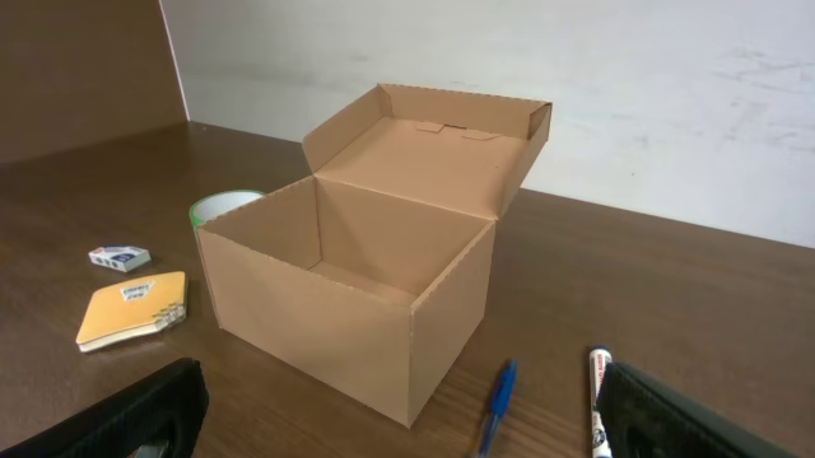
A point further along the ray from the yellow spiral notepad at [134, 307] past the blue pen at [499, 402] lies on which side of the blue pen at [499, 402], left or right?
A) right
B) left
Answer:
A
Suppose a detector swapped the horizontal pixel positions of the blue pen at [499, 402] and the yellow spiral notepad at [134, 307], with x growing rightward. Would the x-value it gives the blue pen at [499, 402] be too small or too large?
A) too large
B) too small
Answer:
B
